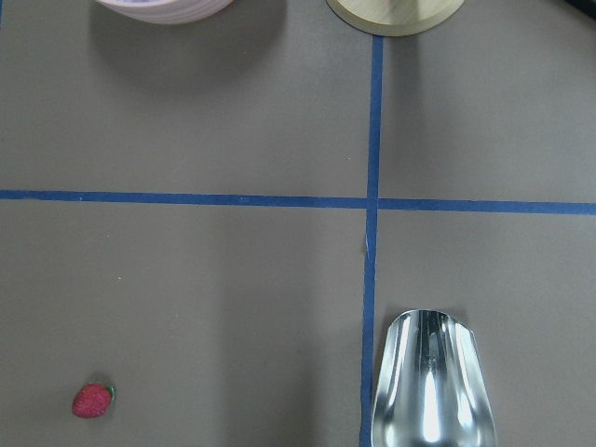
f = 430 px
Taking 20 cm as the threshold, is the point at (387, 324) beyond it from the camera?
yes

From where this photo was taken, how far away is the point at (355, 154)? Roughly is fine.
about 40 cm

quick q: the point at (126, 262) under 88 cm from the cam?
yes

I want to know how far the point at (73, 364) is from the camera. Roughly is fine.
about 42 cm

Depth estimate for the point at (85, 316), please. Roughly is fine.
about 42 cm

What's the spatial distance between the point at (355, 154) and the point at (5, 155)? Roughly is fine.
about 36 cm

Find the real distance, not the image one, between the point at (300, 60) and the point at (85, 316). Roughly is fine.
about 33 cm

